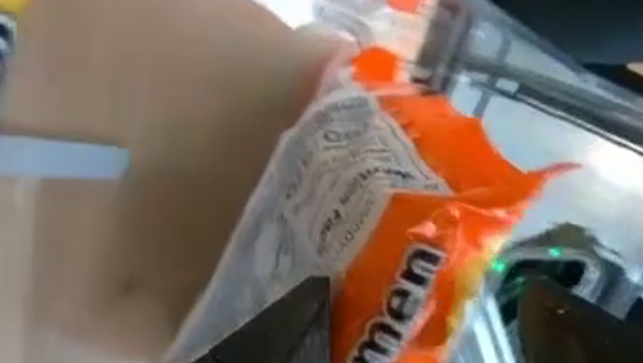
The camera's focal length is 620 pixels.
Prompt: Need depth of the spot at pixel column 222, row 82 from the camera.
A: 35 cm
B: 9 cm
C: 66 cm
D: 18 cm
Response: D

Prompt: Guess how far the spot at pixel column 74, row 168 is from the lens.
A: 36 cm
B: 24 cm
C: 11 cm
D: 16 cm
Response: D

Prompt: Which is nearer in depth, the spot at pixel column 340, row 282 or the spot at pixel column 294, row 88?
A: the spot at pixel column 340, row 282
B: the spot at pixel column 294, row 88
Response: A

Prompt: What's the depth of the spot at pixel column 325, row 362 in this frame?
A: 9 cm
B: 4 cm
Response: A

